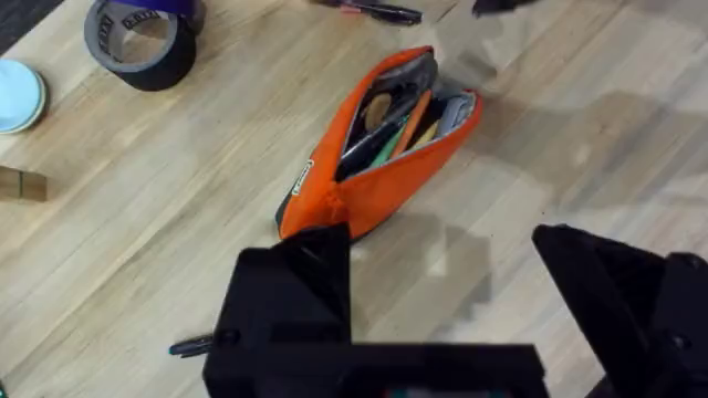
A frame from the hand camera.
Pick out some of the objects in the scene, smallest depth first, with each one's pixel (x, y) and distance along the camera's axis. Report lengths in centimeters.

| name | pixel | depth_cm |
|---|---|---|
| green pencil | [385, 153] | 39.6 |
| black pen | [198, 346] | 39.9 |
| orange pencil | [418, 112] | 40.0 |
| orange pencil case | [433, 119] | 41.0 |
| black tape roll | [106, 23] | 41.7 |

